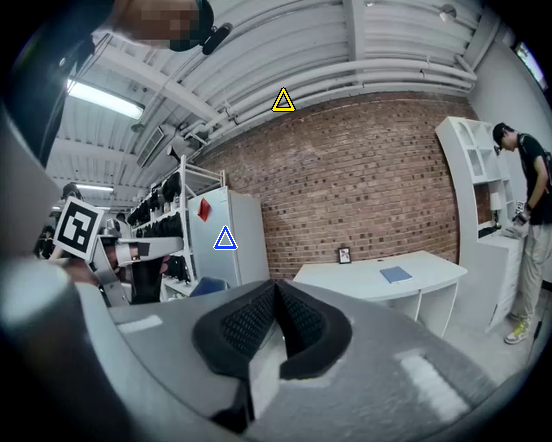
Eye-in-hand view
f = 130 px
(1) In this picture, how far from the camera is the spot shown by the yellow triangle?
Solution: 44.2 inches
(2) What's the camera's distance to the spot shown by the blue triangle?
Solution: 35.6 inches
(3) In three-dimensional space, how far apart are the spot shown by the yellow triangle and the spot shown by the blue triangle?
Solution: 58.3 inches
